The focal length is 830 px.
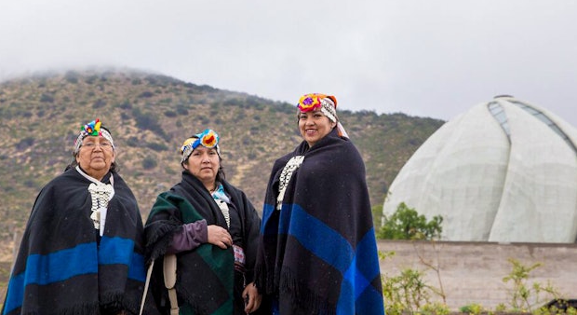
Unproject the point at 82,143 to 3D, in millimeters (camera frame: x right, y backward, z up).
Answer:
(-1115, -4544, 72)

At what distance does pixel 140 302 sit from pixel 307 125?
1259 mm

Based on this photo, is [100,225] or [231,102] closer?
[100,225]

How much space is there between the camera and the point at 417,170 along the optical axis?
92.5ft

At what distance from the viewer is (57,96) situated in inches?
1940

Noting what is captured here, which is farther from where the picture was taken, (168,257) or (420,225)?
(420,225)

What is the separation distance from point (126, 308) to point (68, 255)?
1.32 feet

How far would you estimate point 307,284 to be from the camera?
415 cm

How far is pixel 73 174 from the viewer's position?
176 inches

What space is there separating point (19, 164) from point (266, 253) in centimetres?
3734

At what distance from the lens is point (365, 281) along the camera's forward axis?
170 inches

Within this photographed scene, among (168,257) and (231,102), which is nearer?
(168,257)

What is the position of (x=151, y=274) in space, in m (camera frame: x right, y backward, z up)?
(-0.72, -4.34, -0.61)

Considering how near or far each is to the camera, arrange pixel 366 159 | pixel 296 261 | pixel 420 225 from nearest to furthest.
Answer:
pixel 296 261 → pixel 420 225 → pixel 366 159

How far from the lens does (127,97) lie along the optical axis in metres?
51.1

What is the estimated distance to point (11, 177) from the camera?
126ft

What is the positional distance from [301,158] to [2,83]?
53.0 m

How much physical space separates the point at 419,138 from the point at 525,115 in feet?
64.9

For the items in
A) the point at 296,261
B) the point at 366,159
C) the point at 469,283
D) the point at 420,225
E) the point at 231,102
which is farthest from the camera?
the point at 231,102

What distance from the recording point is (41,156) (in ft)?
132

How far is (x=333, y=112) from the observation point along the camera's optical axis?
4.44 meters

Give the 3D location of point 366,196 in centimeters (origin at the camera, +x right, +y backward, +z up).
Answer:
(41, -437, -20)

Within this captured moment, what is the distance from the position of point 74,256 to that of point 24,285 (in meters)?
0.29
